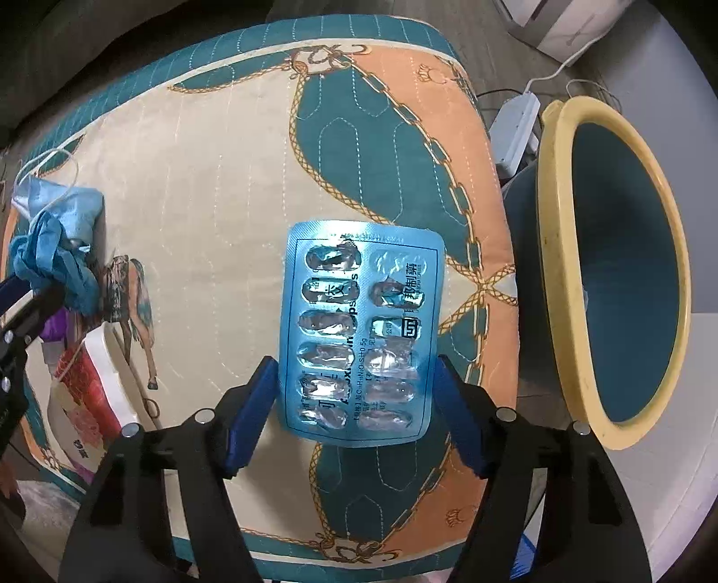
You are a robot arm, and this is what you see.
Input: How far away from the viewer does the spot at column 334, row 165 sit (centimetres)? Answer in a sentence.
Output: Looking through the camera, the spot at column 334, row 165 is about 12.4 centimetres away.
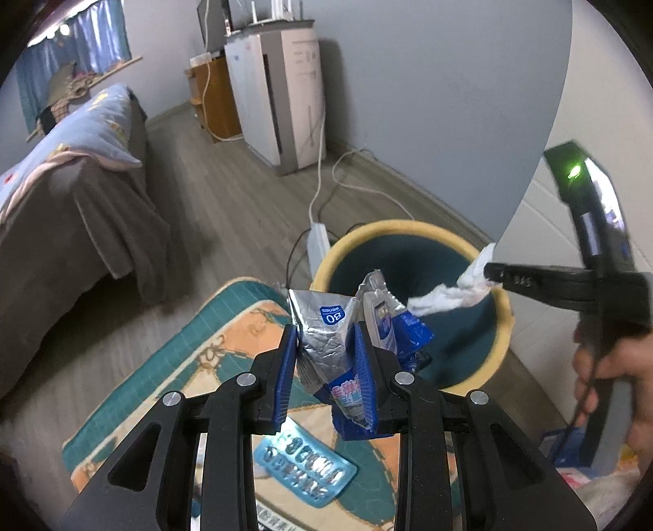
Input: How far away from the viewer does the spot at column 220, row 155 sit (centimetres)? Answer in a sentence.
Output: Looking through the camera, the spot at column 220, row 155 is about 111.3 centimetres away.
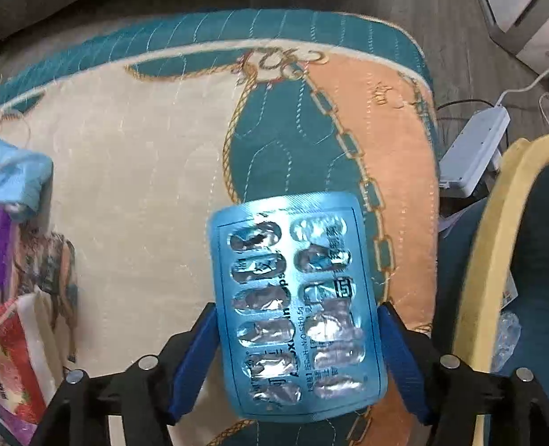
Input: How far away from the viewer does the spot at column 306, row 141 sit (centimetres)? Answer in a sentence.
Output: Looking through the camera, the spot at column 306, row 141 is about 13.2 centimetres away.
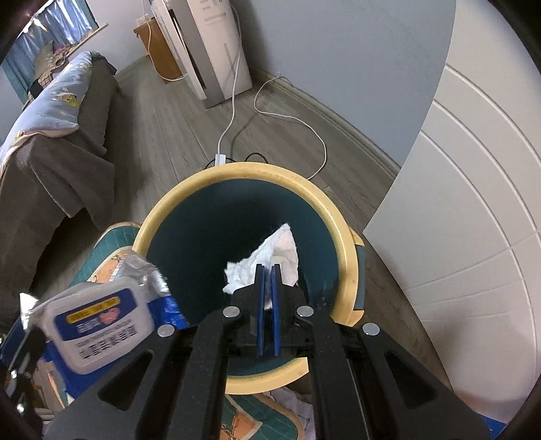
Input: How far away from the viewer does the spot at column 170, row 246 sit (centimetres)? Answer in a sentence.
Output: Looking through the camera, the spot at column 170, row 246 is about 26.4 centimetres away.
